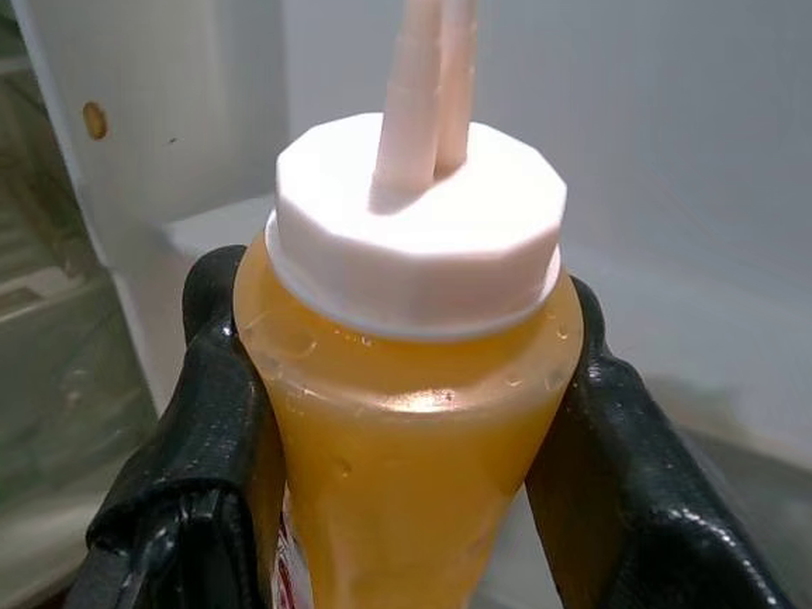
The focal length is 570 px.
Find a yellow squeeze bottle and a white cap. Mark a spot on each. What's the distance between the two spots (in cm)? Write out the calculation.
Yellow squeeze bottle: pixel (410, 324), depth ≈ 5.9 cm
White cap: pixel (456, 265), depth ≈ 5.6 cm
Gap in the image plane ≈ 0.7 cm
Depth gap = 5.9 - 5.6 = 0.3 cm
Straight-line distance = sqrt(gap in the image plane^2 + depth gap^2) = sqrt(0.7^2 + 0.3^2) = 0.8 cm
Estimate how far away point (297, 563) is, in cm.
9.4
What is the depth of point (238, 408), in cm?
6.2
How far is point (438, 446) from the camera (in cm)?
6.3
